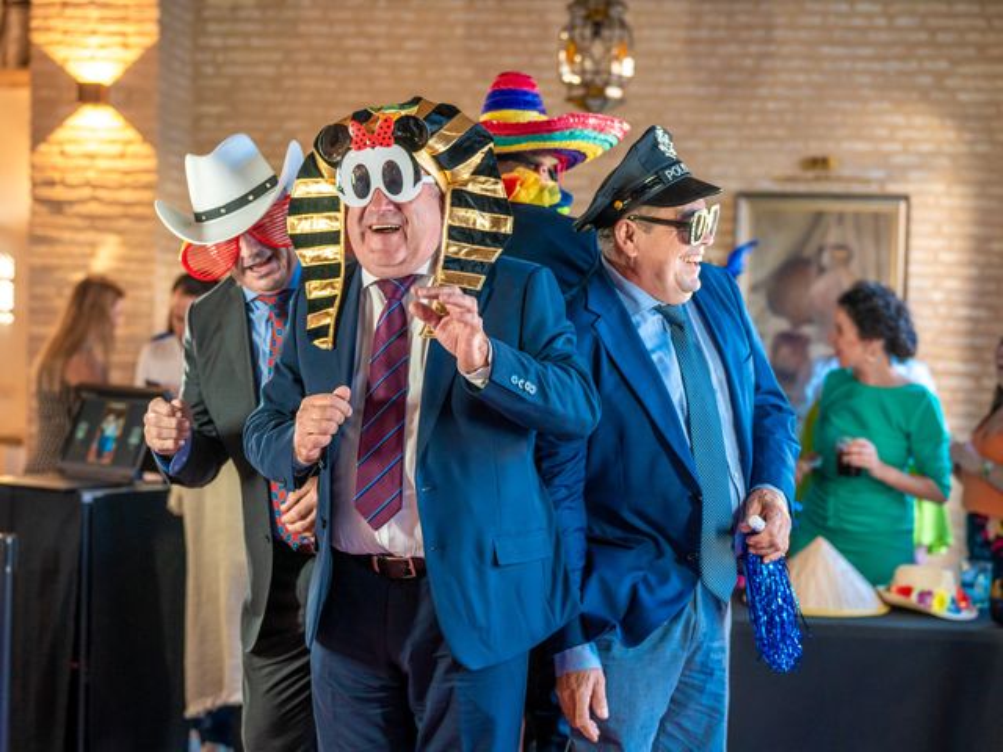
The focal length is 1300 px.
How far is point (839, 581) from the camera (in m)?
3.617
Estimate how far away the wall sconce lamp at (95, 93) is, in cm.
791.8
